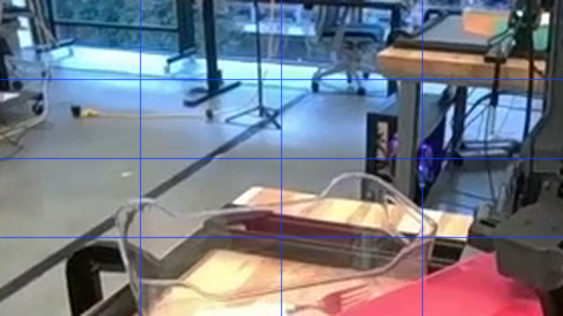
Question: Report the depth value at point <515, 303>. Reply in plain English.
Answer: The distance from the camera to point <515, 303> comes out to 0.60 m.

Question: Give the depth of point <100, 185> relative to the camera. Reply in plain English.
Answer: Measured from the camera, point <100, 185> is 3.17 m away.

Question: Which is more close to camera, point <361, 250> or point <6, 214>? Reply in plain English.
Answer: Looking at point <361, 250> and point <6, 214>, the camera sits closer to point <361, 250>.

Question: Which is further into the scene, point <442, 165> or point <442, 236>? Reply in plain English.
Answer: Ranking point <442, 165> and point <442, 236> by depth, the farther comes out as point <442, 165>.

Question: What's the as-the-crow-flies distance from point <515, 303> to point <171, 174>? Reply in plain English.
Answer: The real-world distance between point <515, 303> and point <171, 174> is approximately 2.76 m.

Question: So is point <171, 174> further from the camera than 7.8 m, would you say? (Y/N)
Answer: N

